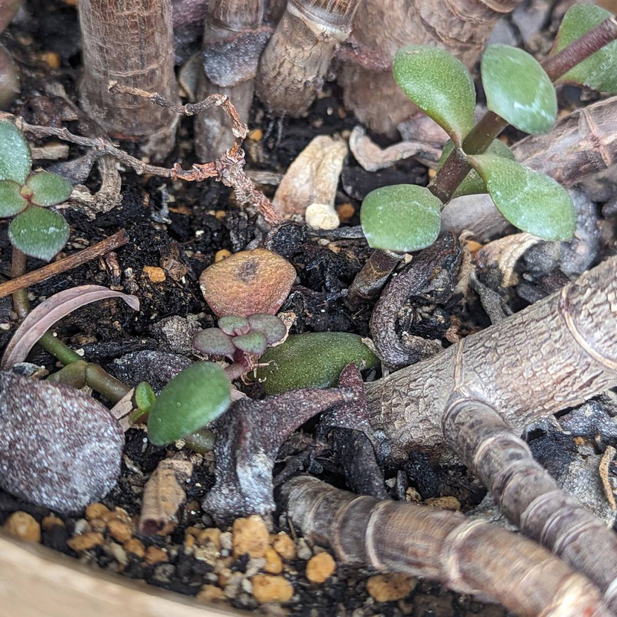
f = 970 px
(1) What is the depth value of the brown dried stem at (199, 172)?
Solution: 17.1 centimetres
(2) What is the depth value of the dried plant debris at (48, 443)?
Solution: 14.4 centimetres
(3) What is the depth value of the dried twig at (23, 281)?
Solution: 16.4 centimetres
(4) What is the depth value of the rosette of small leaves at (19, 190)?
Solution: 15.7 centimetres
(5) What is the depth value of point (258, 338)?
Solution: 15.3 centimetres
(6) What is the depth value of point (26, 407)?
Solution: 14.6 centimetres
